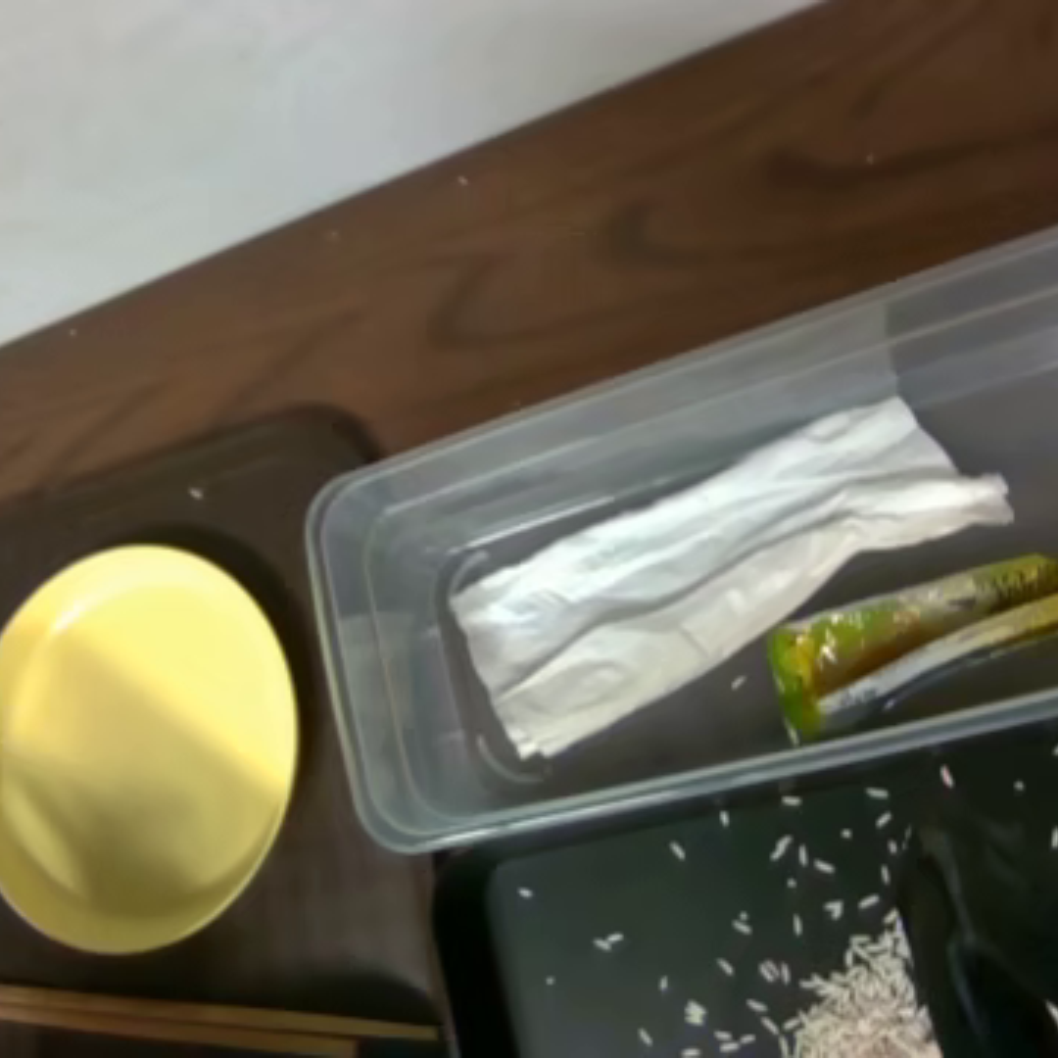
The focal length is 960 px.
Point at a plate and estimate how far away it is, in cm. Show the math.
Pixel: (127, 736)
Endpoints: (129, 548), (129, 950)
Size in the image = 950 - 548 = 402 px
Real size ≈ 18.7 cm
Depth = focal length × real size / size in the image = 960 × 18.7 / 402 = 44.7 cm
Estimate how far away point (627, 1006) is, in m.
0.363
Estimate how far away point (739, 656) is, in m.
0.369
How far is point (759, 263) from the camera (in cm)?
41.5
